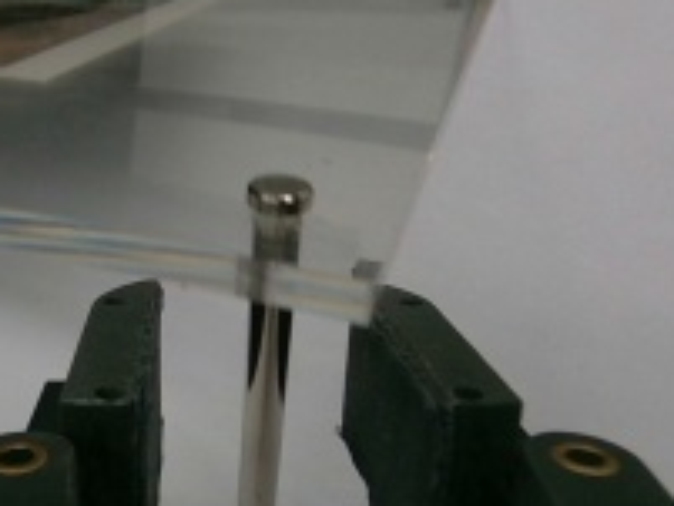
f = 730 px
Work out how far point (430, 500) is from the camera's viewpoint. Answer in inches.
2.9 inches.
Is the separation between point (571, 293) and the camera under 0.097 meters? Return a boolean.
False
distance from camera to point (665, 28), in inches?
10.7 inches.
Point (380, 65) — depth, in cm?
25.3 centimeters.
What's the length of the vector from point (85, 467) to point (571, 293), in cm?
13.6 centimeters.
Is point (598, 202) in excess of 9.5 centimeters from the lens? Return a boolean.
True
